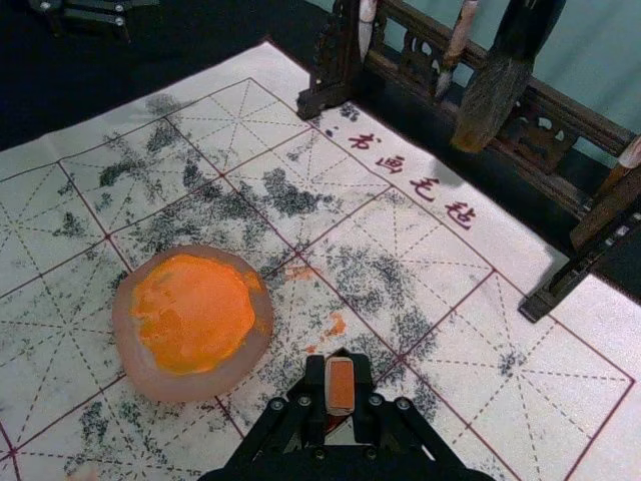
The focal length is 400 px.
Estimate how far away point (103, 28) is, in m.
0.257
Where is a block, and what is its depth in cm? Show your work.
Pixel: (341, 385)
Opposite edges: (340, 357), (340, 416)
Apparent span = 416 - 357 = 59 px
Real span ≈ 2.0 cm
Depth = focal length * real span / apparent span = 400 * 2.0 / 59 = 13.6 cm
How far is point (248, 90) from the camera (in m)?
0.390
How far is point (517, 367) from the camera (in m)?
0.238
